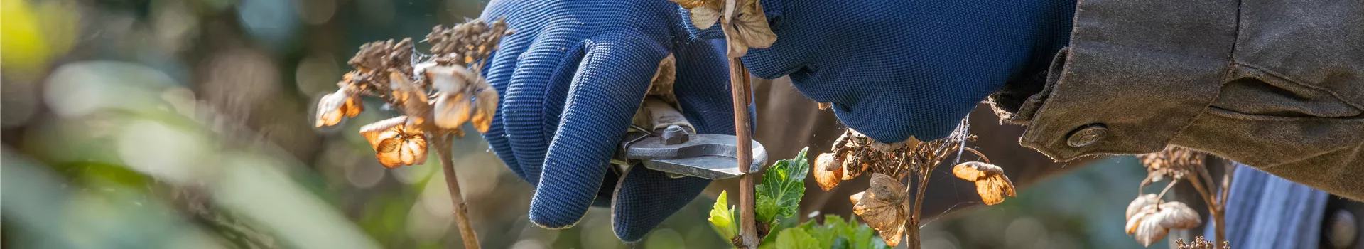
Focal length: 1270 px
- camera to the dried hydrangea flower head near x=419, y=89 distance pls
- 600 mm
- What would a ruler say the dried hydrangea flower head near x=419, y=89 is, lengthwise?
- 103 mm
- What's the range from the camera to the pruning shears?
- 685 mm
